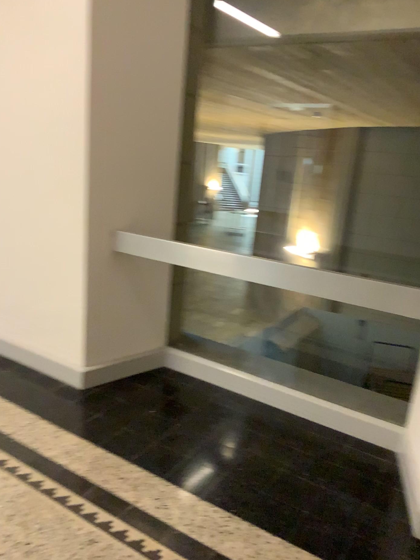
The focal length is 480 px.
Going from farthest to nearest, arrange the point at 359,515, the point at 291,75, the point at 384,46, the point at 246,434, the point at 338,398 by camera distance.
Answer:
the point at 291,75, the point at 384,46, the point at 338,398, the point at 246,434, the point at 359,515

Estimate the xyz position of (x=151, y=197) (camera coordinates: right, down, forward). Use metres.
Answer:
(-0.36, -0.50, 2.93)

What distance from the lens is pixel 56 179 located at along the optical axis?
2.72 m

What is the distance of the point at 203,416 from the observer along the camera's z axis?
269 cm

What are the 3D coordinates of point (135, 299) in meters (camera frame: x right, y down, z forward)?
(-0.47, 0.12, 3.04)

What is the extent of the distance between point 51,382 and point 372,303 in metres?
1.95

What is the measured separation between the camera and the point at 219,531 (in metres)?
1.88

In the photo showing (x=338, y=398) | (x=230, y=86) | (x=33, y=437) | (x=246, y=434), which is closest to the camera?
(x=33, y=437)

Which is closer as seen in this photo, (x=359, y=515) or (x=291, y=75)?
(x=359, y=515)

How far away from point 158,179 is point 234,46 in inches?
45.9

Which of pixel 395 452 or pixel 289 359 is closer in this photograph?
pixel 395 452

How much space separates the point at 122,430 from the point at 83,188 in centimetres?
131

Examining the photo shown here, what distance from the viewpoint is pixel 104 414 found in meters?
2.64

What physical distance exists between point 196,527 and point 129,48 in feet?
7.76

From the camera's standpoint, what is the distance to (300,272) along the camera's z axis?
2.23 m

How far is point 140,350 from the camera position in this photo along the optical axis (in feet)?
10.3

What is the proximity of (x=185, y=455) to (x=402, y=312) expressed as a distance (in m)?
1.21

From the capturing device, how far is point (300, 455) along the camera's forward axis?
2.41m

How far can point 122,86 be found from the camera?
2.62 metres

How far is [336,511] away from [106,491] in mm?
986

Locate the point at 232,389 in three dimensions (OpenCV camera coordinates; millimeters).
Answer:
(140, 676, 2962)

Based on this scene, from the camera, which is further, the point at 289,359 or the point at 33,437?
the point at 289,359

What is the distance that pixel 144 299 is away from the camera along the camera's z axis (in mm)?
3083
